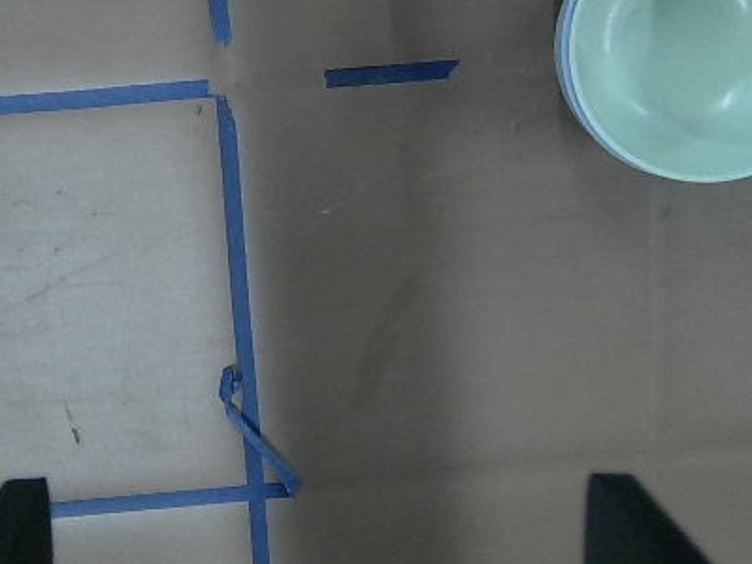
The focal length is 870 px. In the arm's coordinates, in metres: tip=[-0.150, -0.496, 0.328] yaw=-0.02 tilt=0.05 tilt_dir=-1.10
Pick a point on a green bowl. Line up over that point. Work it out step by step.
Green bowl: at (705, 34)
Spot straight below the gripper: (264, 186)
Error right in the picture ≈ 0.238 m
Error up in the picture ≈ 0.082 m
Picture right, in the arm's axes = (cos(yaw), sin(yaw)) = (cos(-0.02), sin(-0.02)) = (1.000, -0.020)
Picture up, in the arm's axes = (-sin(yaw), cos(yaw)) = (0.020, 1.000)
Move = error right * picture right + error up * picture up = 0.238 * (1.000, -0.020) + 0.082 * (0.020, 1.000) = (0.240, 0.077) m
New position = tip + move = (-0.150, -0.496) + (0.240, 0.077) = (0.090, -0.419) m
Distance to move = sqrt(0.240^2 + 0.077^2) = 0.252 m
Already lined up (within 0.02 m)? 0.252 >= 0.02, so no
